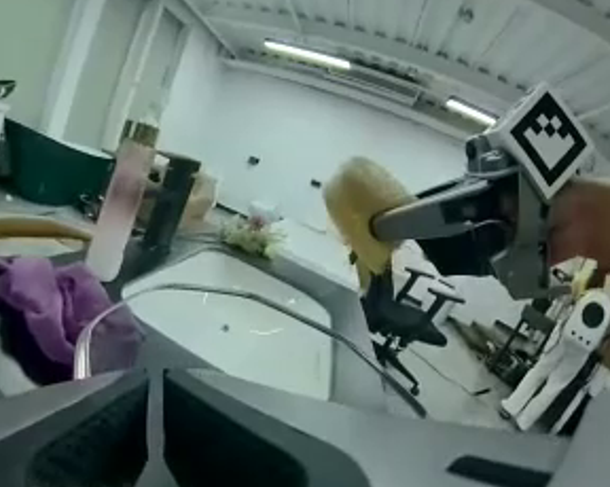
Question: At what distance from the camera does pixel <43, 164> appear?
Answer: ~1.93 metres.

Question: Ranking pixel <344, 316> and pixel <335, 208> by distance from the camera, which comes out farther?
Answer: Pixel <344, 316>.

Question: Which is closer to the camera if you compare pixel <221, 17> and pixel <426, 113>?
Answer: Pixel <221, 17>.

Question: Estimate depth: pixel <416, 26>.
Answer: ~3.26 metres.

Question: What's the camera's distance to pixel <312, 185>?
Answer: ~5.20 metres.

